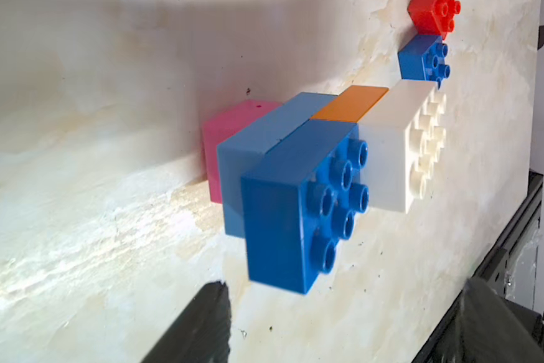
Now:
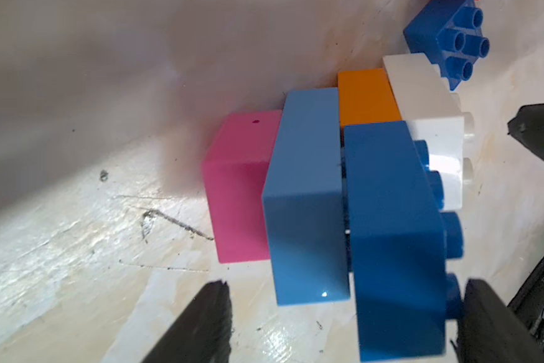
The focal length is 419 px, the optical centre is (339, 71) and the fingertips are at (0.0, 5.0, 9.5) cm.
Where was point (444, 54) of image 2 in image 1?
[425, 70]
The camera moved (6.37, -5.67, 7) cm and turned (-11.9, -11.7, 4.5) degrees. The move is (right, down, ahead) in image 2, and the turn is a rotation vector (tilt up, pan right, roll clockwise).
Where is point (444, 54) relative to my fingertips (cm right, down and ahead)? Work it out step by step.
Match in image 1: (425, 70)
Lens distortion: small
Without the rotation = (425, 70) rotated by (11.9, 11.7, -4.5) degrees = (519, -33)
Disparity in y = -33 - 54 = -87 px
Pixels from centre = -33 - 71 = -104 px
Depth = (focal length · move down - pixels from centre · move ahead) / disparity = (419 · (-5.67) - (-104) · 7) / (-87) = (-2375.73 - (-728)) / (-87) = -1647.73 / (-87) = 18.9 cm
Right of the camera = (x - centre x) · depth / focal length = (444 - 339) · 18.9 / 419 = 4.7 cm
Down from the camera = (y - centre y) · depth / focal length = (54 - 71) · 18.9 / 419 = -0.8 cm
Offset = (right, down, depth) - fingertips = (4.7, -0.8, 18.9) - (0.0, 5.0, 9.5) = (4.7, -5.8, 9.4) cm
Between the fingers? no
